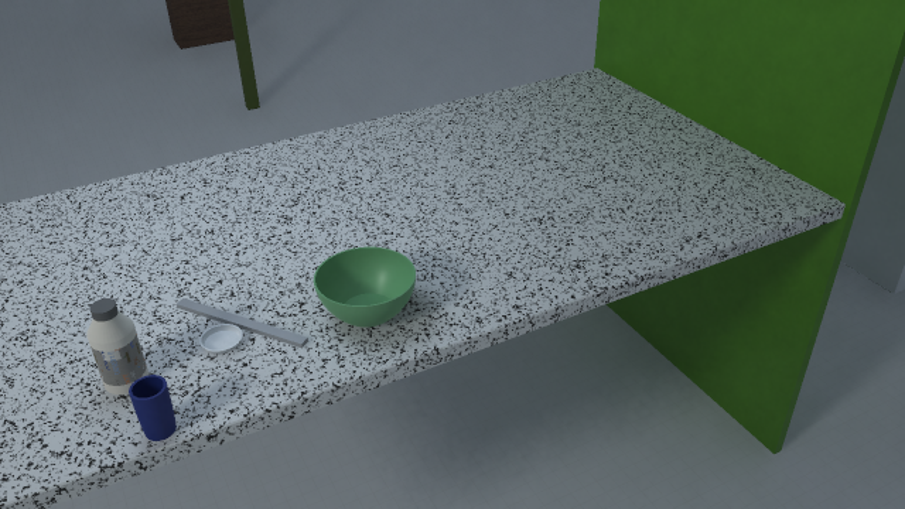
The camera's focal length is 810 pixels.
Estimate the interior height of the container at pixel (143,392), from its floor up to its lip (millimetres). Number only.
67
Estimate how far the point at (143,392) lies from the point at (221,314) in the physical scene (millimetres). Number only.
210
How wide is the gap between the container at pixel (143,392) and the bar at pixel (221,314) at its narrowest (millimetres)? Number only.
177
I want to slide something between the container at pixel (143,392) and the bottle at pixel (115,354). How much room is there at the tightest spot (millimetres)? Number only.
65
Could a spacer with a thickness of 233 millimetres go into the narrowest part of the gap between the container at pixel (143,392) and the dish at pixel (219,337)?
Nope
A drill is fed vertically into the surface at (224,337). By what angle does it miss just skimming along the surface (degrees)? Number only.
88
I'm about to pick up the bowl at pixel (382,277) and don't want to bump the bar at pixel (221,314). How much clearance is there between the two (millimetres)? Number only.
46
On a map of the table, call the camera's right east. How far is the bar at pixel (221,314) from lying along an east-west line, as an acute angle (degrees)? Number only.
25
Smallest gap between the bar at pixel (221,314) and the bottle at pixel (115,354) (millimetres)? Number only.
118
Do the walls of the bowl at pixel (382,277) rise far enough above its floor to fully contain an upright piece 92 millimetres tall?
Nope
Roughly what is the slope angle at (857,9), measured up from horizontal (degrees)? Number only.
90
